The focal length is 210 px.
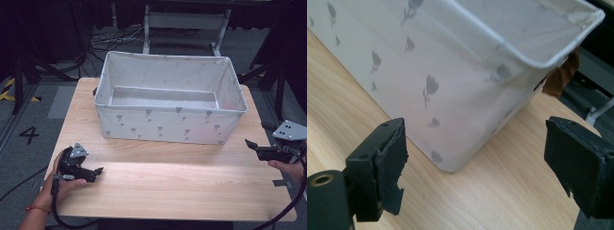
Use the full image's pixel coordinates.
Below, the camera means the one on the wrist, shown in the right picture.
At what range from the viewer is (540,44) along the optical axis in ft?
1.30

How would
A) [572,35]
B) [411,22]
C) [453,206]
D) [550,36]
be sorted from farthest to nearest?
1. [550,36]
2. [572,35]
3. [453,206]
4. [411,22]

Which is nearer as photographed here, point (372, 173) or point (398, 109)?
point (372, 173)

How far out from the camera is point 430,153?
271mm

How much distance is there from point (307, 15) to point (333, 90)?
0.14 meters

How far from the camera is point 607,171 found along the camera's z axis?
0.212 feet

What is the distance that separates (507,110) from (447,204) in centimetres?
14.8

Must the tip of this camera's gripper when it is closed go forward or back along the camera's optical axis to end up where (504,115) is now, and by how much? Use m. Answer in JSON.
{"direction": "forward", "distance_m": 0.081}

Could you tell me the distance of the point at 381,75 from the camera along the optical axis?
260mm

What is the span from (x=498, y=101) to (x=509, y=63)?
0.04 meters

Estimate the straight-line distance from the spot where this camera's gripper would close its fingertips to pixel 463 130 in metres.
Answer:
0.10

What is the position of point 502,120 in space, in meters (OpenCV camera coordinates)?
(0.040, 0.005, 0.202)

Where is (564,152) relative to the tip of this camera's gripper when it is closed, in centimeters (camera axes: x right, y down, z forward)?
(3.3, 0.9, -2.9)

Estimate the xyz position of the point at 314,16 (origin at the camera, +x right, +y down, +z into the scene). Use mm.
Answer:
(-225, -151, 317)

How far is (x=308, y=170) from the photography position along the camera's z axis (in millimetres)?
231

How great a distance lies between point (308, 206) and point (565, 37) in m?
0.41

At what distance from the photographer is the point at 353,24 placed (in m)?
0.25

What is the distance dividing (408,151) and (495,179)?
131 millimetres

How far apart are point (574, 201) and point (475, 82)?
0.27 metres

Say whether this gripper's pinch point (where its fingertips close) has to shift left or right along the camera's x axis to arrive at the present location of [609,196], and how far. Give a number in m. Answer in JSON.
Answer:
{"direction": "right", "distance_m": 0.040}

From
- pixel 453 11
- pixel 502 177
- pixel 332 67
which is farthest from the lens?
pixel 332 67

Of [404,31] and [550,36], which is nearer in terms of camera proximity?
[404,31]

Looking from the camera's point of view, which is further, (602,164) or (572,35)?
(572,35)

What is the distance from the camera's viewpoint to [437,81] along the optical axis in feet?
0.66

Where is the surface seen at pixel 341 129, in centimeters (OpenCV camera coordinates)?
(-15.7, 2.0, 27.1)

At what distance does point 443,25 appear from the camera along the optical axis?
0.543 feet

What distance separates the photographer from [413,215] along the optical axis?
23.9cm
